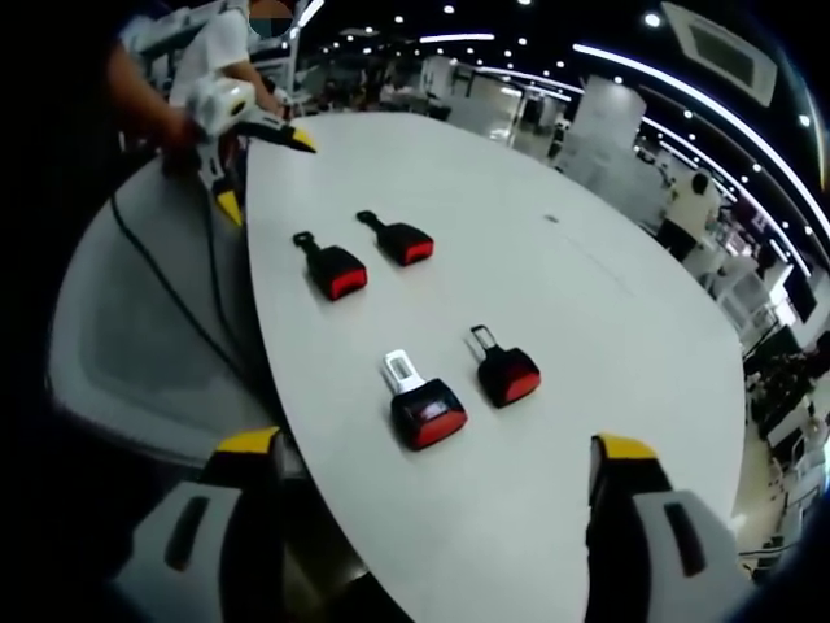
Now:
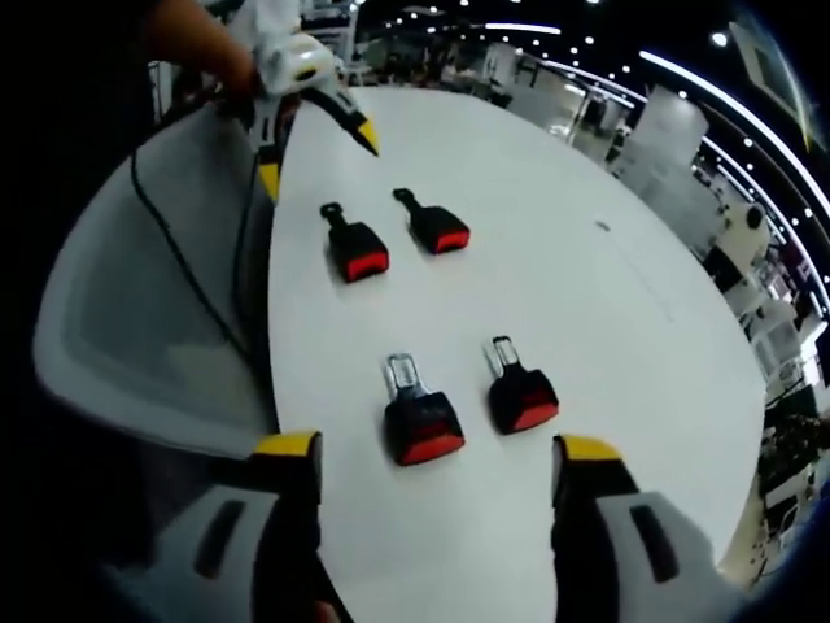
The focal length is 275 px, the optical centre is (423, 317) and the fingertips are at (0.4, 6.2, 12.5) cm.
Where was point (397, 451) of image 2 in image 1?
[408, 437]
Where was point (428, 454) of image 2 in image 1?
[437, 436]
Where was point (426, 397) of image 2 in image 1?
[425, 386]
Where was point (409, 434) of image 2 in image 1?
[416, 420]
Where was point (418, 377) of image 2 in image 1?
[413, 369]
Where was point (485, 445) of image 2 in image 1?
[484, 420]
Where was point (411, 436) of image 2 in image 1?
[419, 422]
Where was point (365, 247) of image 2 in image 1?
[342, 267]
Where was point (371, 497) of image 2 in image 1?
[393, 483]
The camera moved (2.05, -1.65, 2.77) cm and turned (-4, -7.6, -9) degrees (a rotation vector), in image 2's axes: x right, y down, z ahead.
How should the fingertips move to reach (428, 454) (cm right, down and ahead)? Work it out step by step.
In image 1: (437, 436)
Lens distortion: too large to triangulate
Depth by eye ≈ 17.2 cm
Right of the camera ≈ 0.4 cm
Down from the camera ≈ 9.4 cm
From the fingertips = (right, down, depth) - fingertips = (0.4, 9.4, 17.2) - (0.4, 6.2, 12.5) = (0.0, 3.2, 4.7) cm
Between the fingers? no
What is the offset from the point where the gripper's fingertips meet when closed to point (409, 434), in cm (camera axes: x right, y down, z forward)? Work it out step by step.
In image 1: (416, 420)
Lens distortion: too large to triangulate
Depth by eye ≈ 16.9 cm
Right of the camera ≈ -0.9 cm
Down from the camera ≈ 7.7 cm
From the fingertips = (right, down, depth) - fingertips = (-0.9, 7.7, 16.9) - (0.4, 6.2, 12.5) = (-1.3, 1.5, 4.4) cm
Between the fingers? no
